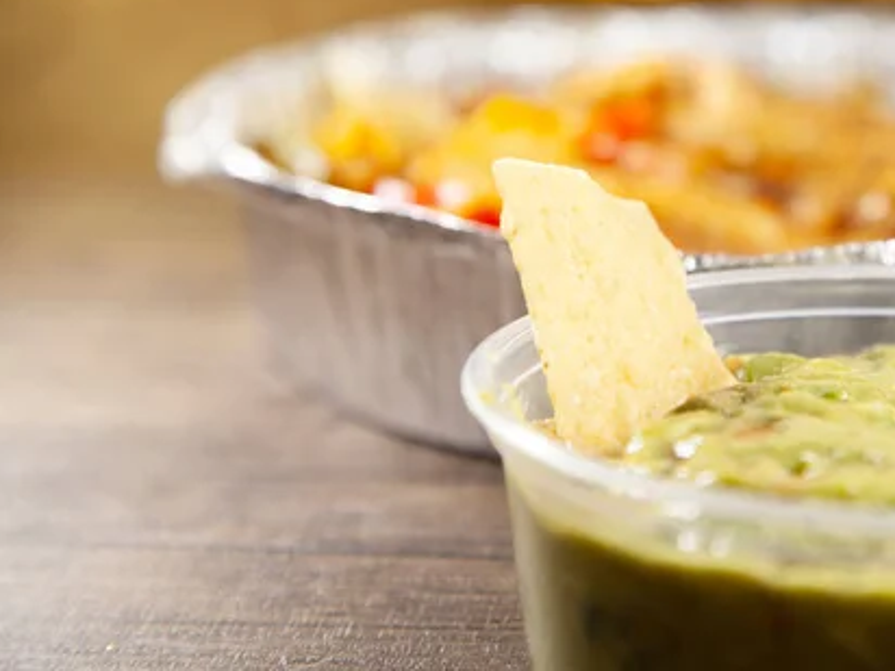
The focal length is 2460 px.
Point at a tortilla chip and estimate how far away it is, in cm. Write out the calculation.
Pixel: (602, 305)
Edge pixels: (535, 163), (652, 418)
Apparent size = √((652 - 535)² + (418 - 163)²) = 281 px
Real size ≈ 3.5 cm
Distance = focal length × real size / apparent size = 2460 × 3.5 / 281 = 30.6 cm
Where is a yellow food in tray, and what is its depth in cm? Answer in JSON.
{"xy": [757, 159], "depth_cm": 49.9}
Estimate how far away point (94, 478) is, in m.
0.398
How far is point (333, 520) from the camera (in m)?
0.383
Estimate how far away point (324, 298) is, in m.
0.419
